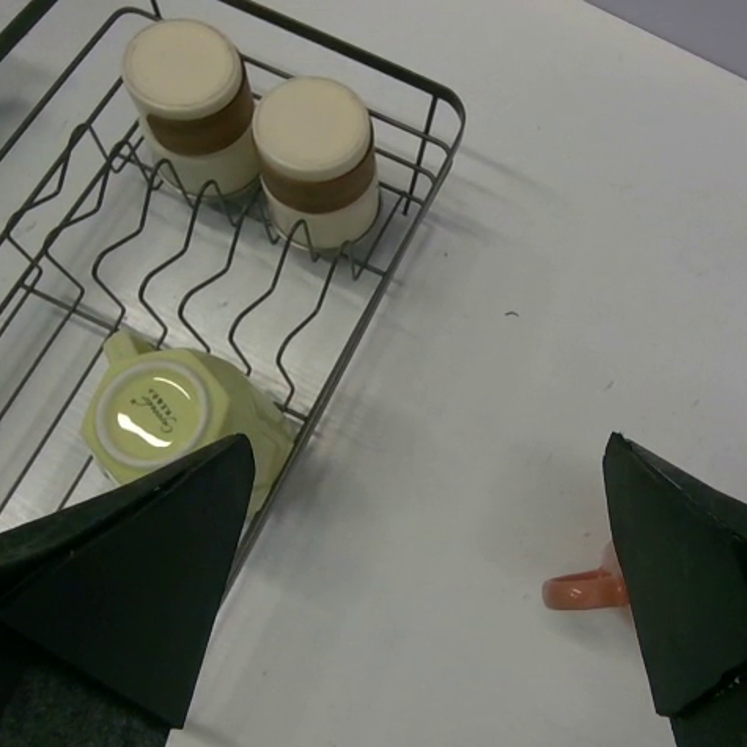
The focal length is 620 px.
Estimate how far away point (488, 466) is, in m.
0.41
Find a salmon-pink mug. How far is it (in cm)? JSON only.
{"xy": [598, 588], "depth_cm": 31.1}
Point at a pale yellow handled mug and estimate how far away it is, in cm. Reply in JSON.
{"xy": [161, 404], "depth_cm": 26.7}
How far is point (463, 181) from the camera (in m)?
0.46
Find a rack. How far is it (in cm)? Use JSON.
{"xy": [255, 307], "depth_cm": 42.3}
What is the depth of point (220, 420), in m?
0.27
